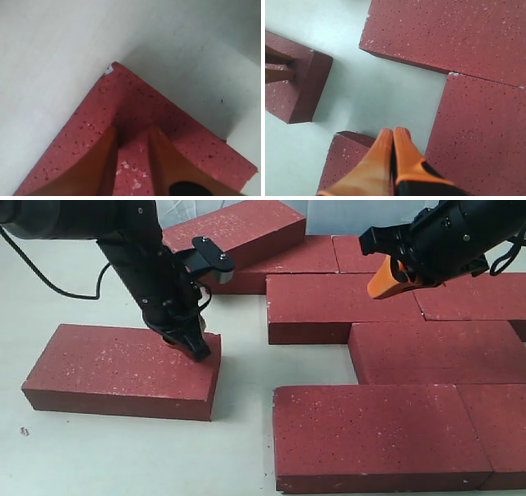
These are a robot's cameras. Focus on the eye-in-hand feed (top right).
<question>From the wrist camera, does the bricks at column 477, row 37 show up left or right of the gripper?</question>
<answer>right</answer>
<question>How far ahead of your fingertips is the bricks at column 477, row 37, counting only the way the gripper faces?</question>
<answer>124 millimeters</answer>
